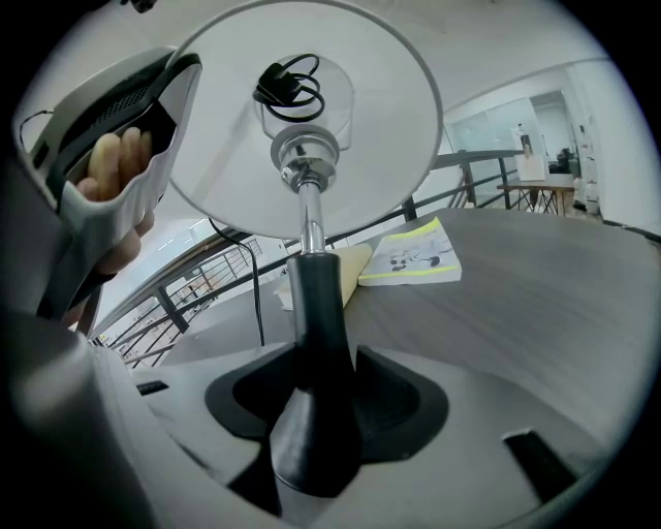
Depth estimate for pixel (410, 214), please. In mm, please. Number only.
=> 750
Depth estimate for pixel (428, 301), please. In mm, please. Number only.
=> 213
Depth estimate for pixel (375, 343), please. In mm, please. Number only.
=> 186
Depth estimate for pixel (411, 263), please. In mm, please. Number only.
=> 294
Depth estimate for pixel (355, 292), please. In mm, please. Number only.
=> 311
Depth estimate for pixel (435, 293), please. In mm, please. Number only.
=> 219
